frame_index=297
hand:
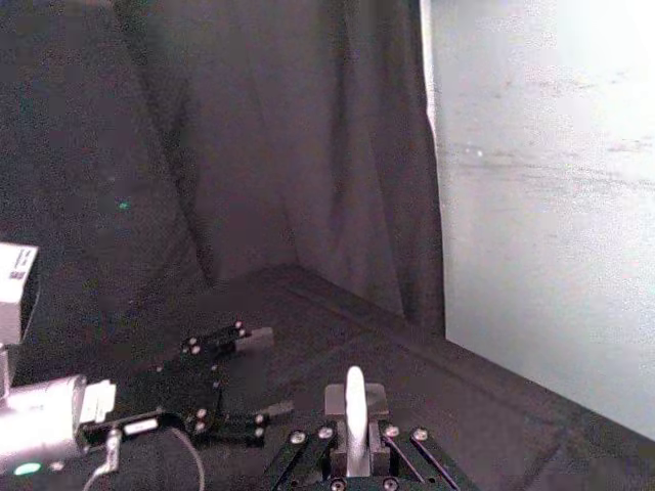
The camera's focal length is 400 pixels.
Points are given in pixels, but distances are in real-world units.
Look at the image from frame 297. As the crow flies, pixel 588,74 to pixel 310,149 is 457mm.
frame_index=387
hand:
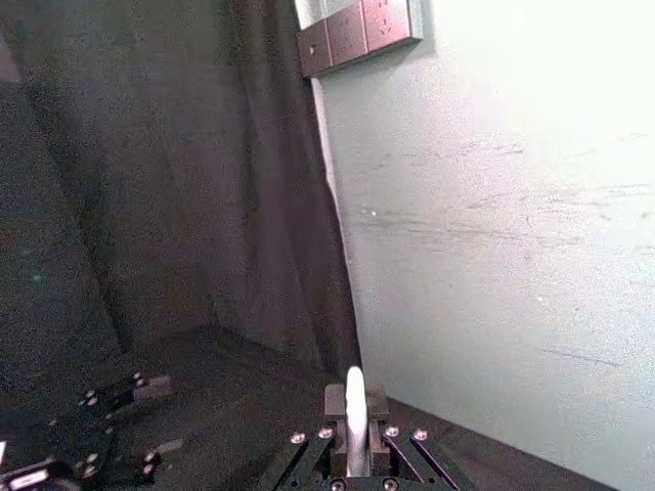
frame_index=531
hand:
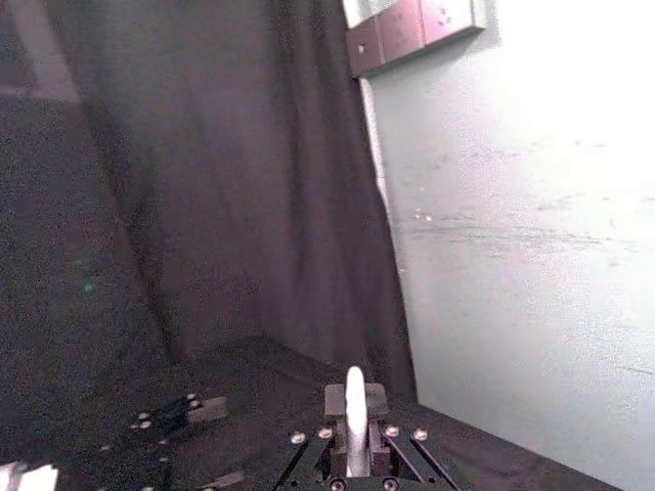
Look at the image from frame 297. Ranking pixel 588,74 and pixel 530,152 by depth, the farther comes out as pixel 530,152.
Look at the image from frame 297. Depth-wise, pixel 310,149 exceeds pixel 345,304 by 140mm.
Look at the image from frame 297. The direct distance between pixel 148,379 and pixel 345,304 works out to 365mm.
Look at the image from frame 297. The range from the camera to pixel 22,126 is 573mm.
